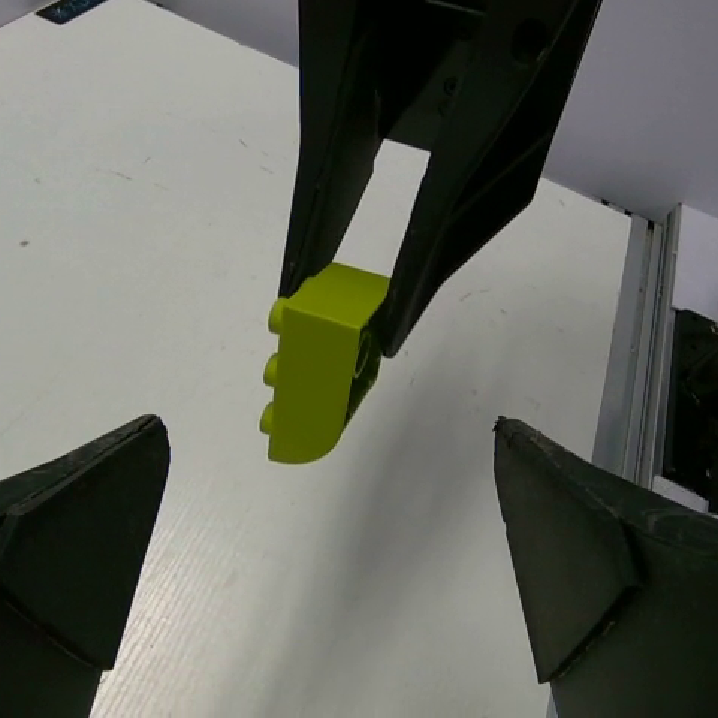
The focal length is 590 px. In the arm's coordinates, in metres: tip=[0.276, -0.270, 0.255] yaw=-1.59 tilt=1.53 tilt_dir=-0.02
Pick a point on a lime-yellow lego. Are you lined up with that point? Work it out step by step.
Lime-yellow lego: at (322, 370)
Where the gripper would land, going straight down: (328, 430)
Error right in the picture: about -0.004 m
Error up in the picture: about 0.007 m
Picture right, in the arm's axes = (cos(yaw), sin(yaw)) = (cos(-1.59), sin(-1.59)) = (-0.019, -1.000)
Picture up, in the arm's axes = (-sin(yaw), cos(yaw)) = (1.000, -0.019)
Move = error right * picture right + error up * picture up = -0.004 * (-0.019, -1.000) + 0.007 * (1.000, -0.019) = (0.007, 0.004) m
Target = tip + move = (0.276, -0.270) + (0.007, 0.004) = (0.283, -0.266) m
Length of the move = sqrt(0.007^2 + 0.004^2) = 0.008 m
Lined up (within 0.02 m)? 0.008 < 0.02, so yes
